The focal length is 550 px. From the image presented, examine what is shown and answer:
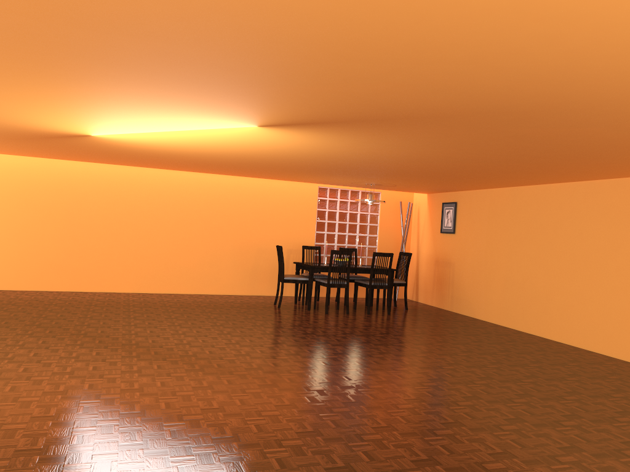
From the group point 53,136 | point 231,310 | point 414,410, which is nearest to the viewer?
point 414,410

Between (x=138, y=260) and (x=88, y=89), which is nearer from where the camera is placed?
(x=88, y=89)

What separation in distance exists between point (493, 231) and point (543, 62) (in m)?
5.17

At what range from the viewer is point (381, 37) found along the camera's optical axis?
1.91 meters

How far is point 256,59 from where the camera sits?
2.25m

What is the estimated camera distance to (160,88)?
2851mm

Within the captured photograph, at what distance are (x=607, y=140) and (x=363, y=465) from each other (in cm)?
253

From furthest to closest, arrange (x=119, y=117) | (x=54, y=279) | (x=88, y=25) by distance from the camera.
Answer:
(x=54, y=279)
(x=119, y=117)
(x=88, y=25)

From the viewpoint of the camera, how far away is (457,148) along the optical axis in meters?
4.12

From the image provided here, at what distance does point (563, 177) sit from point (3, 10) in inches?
198

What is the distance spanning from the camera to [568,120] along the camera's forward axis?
2988 mm

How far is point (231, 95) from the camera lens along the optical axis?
9.52 feet

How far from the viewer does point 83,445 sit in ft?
8.01

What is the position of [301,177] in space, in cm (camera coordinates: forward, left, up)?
(716, 17, 77)

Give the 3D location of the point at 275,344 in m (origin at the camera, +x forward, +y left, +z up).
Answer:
(4.81, 0.35, -0.96)

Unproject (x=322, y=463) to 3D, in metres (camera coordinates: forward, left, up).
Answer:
(2.41, -0.03, -1.00)

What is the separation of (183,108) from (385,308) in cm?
504

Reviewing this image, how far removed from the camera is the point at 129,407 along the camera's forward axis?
2.97 metres

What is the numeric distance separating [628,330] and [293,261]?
4636mm

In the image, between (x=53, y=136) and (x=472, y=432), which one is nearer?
(x=472, y=432)

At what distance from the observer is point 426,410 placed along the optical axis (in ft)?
10.6

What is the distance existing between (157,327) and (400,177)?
3.19 meters

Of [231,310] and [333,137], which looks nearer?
[333,137]
